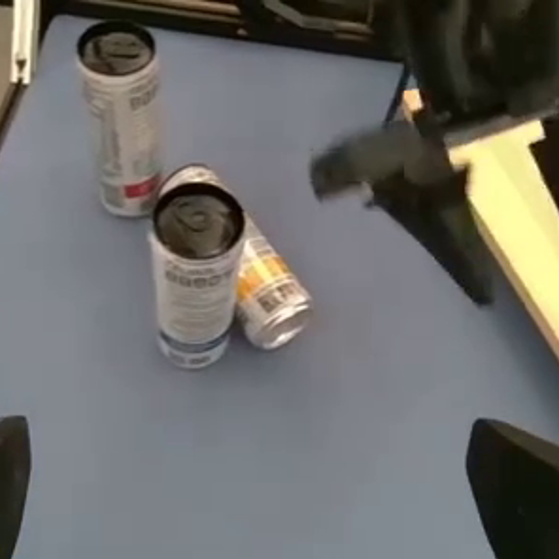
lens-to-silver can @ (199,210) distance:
35.5 cm.
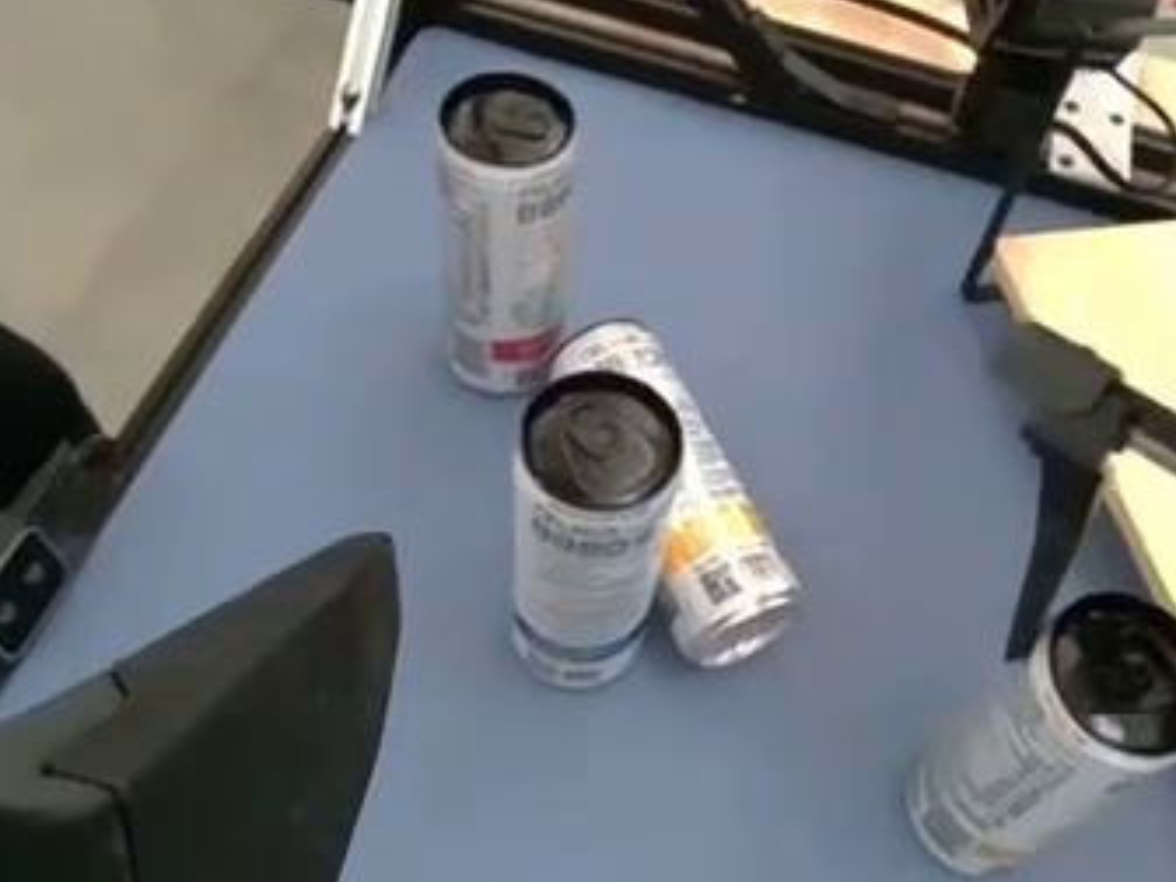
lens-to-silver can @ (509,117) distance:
44.8 cm.
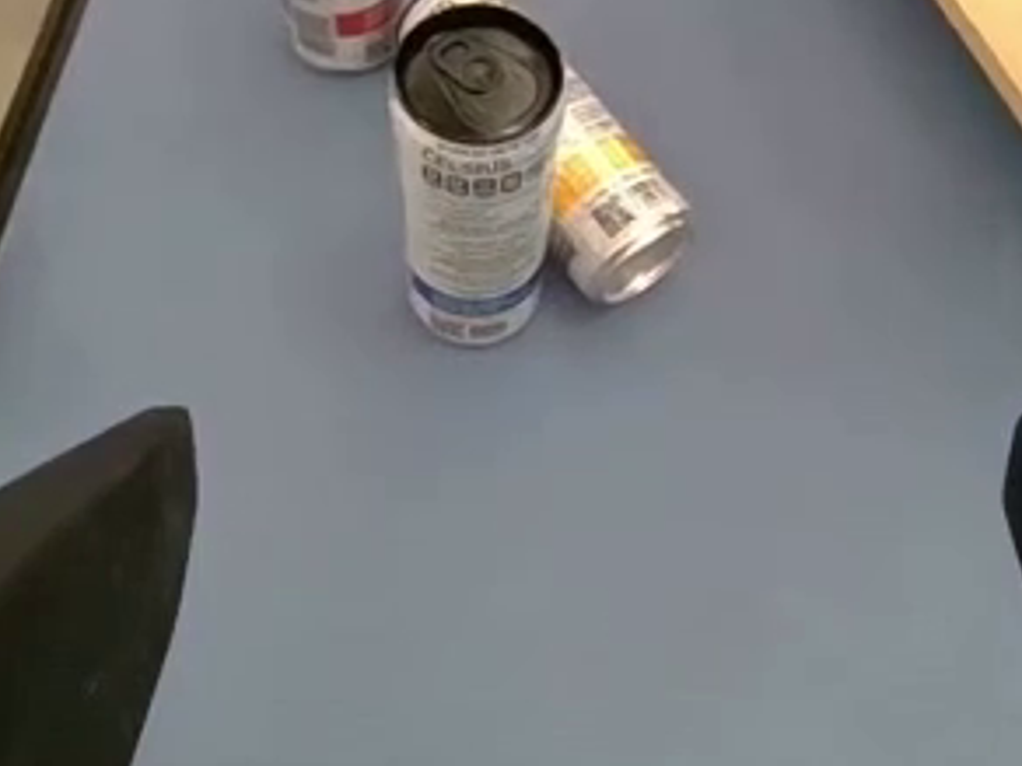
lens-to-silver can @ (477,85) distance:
35.2 cm.
